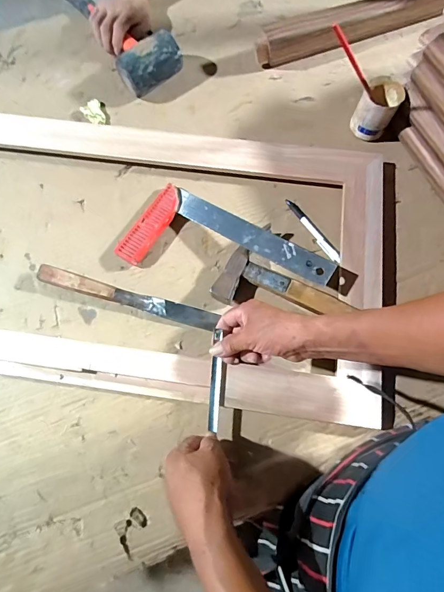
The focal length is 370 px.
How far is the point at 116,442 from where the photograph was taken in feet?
1.653

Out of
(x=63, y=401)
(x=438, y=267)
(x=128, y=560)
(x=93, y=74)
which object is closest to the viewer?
(x=128, y=560)

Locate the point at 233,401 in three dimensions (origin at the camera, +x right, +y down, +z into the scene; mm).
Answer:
(15, 141, 495)

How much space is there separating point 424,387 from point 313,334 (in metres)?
0.207

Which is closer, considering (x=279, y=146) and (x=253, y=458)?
(x=253, y=458)

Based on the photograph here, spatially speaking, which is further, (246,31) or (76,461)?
(246,31)

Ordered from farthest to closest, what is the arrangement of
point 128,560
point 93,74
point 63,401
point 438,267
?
point 93,74 → point 438,267 → point 63,401 → point 128,560

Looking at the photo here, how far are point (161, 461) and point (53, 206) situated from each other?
1.419 ft

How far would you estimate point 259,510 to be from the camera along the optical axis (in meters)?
0.480

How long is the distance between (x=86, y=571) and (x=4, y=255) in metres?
0.460

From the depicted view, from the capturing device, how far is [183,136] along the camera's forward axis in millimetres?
620

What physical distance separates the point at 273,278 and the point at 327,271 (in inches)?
3.02

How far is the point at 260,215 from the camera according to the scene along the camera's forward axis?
601 mm

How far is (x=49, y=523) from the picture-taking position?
18.56 inches

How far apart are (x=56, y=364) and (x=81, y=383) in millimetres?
44

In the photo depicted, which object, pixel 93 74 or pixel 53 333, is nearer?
pixel 53 333

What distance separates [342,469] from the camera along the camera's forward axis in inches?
16.10

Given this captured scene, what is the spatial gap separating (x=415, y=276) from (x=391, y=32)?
49.0 centimetres

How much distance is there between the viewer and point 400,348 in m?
0.406

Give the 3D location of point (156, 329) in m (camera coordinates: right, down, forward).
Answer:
(-0.098, 0.050, 0.546)

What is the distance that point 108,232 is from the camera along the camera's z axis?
59.6 centimetres

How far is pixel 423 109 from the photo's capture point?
569mm

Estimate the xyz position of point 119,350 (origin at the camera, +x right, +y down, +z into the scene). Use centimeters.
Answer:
(-14.3, 7.5, 50.9)
